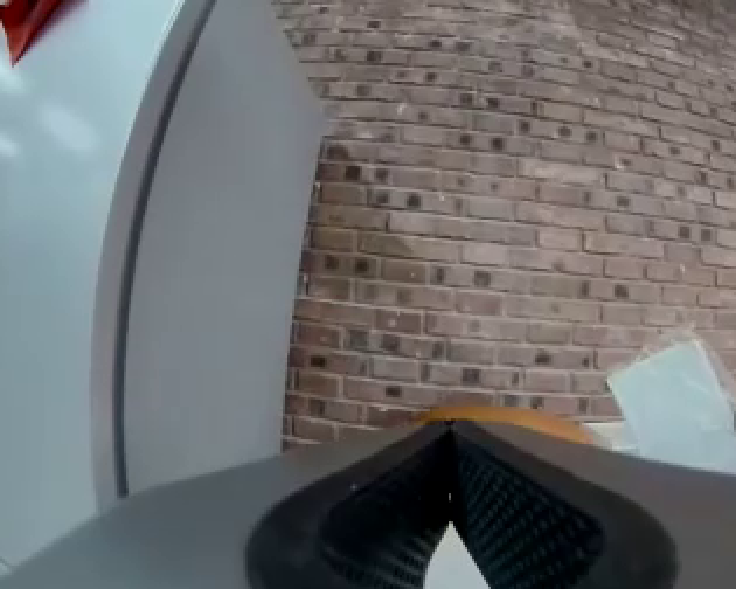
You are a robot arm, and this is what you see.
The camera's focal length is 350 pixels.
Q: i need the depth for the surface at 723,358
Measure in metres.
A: Its depth is about 0.678 metres.
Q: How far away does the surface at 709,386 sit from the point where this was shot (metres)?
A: 0.145 metres, roughly.
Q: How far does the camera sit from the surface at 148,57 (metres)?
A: Close to 0.283 metres.
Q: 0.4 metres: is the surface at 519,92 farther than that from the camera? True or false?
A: true
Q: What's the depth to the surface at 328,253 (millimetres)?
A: It's 885 millimetres away.
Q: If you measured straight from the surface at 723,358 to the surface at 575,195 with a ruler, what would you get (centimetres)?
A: It's about 65.4 centimetres.
